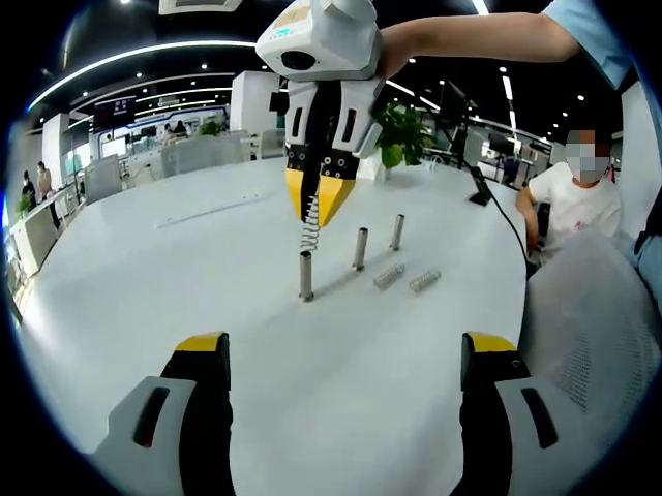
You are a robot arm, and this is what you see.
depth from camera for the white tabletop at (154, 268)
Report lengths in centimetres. 24.2 centimetres or so.
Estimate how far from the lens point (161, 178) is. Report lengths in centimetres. The depth is 74.5 centimetres.
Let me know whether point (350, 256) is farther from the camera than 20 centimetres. Yes.
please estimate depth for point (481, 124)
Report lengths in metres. Roughly 4.596 metres from the viewpoint.
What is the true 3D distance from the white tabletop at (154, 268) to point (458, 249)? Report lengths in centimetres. It comes to 51.9 centimetres.
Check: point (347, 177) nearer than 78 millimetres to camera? No.
